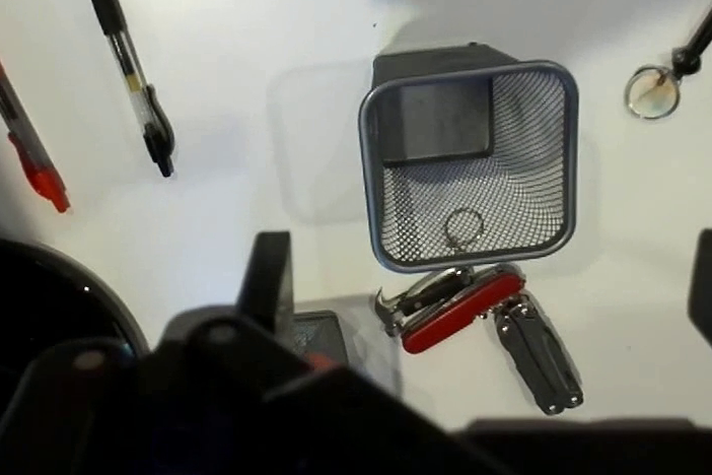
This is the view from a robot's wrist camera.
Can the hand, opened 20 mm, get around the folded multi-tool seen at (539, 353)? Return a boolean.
False
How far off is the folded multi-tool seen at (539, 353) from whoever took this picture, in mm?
Around 494 mm
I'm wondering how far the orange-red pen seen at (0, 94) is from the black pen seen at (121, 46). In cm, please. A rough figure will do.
Around 8 cm
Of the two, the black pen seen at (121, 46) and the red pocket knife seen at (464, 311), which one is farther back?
The red pocket knife
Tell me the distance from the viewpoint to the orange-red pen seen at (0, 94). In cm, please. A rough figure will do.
Around 42 cm
